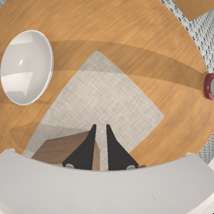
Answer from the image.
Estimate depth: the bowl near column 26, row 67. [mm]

173 mm

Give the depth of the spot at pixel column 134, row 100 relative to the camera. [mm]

212 mm

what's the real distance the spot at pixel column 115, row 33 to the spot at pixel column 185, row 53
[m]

0.20 m

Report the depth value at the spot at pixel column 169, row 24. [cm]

17 cm

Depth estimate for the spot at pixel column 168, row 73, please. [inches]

8 in

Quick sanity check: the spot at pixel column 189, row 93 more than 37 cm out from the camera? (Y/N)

N

